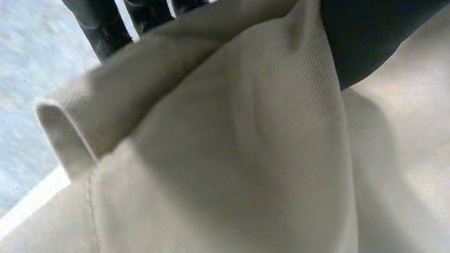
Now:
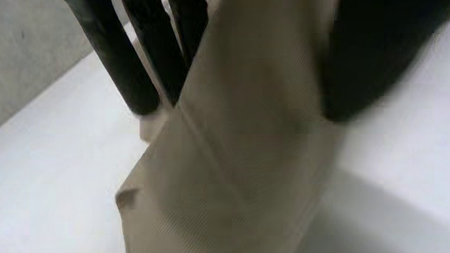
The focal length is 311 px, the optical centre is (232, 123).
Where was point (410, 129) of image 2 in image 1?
out of view
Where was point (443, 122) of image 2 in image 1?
out of view
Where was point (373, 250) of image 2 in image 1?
out of view
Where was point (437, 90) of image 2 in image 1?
out of view
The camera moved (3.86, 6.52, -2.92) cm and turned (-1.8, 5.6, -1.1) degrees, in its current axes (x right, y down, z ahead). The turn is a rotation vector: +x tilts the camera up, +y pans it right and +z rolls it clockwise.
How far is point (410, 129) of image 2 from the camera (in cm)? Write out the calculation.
Match in image 1: out of view, so can't triangulate
Depth by eye ≈ 16.6 cm
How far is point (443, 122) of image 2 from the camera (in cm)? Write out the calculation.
Match in image 1: out of view, so can't triangulate
Depth by eye ≈ 16.2 cm
